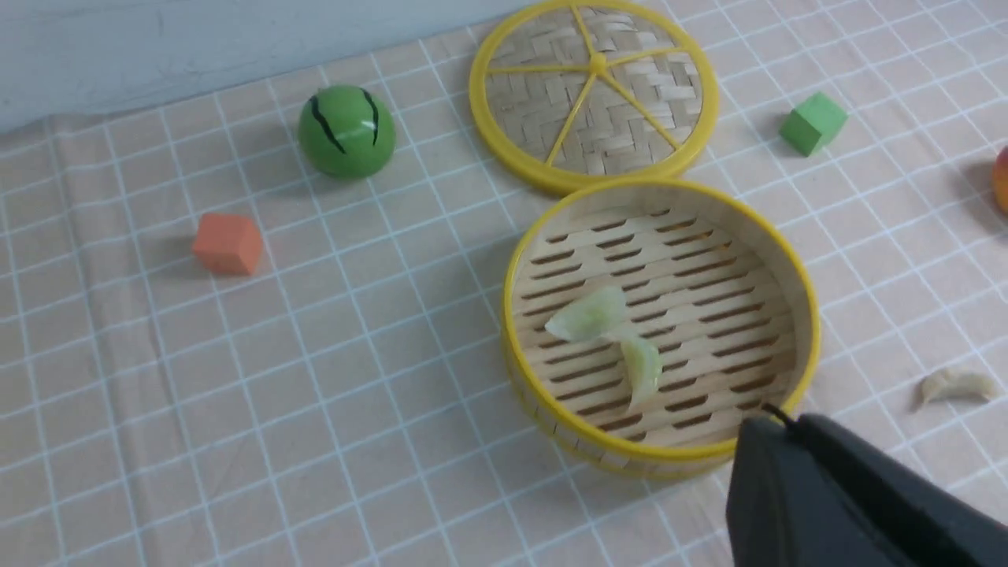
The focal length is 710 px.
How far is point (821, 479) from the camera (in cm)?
9.6
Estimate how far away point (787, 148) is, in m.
0.667
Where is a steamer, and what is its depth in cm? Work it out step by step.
Position in the image: (508, 314)
Endpoints: (532, 416), (777, 230)
Size in the image = sqrt((777 - 532)^2 + (416 - 230)^2) = 308 px
Real size ≈ 22.5 cm
Depth = focal length * real size / size in the image = 710 * 22.5 / 308 = 51.9 cm
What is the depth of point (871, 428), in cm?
54.6
